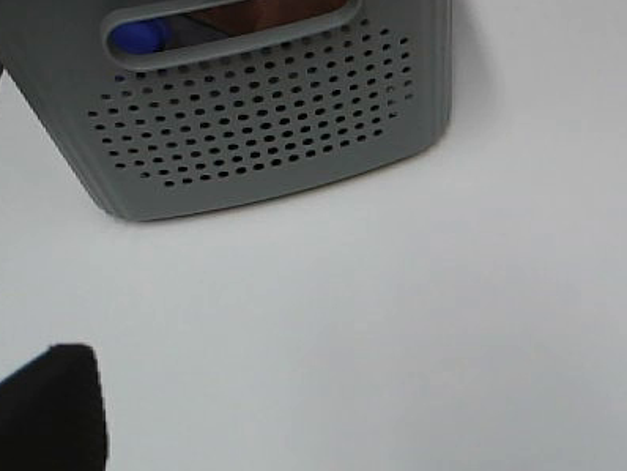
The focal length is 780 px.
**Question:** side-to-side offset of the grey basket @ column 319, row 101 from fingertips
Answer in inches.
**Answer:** Left by 1.0 inches

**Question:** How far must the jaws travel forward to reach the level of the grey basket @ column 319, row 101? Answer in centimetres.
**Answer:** 30.7 centimetres

